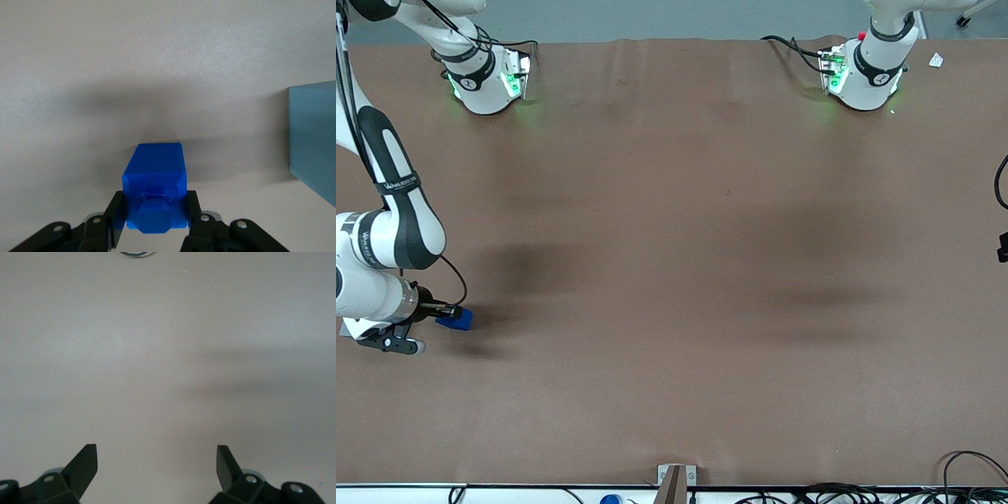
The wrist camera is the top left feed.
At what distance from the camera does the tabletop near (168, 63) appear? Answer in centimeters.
about 18.9 cm
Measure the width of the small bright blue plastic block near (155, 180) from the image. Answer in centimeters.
about 4.3 cm
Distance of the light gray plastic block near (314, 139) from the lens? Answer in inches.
about 6.3 in
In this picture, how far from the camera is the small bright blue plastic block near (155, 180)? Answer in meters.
about 0.135 m
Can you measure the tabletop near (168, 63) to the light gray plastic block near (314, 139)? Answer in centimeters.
about 13.9 cm
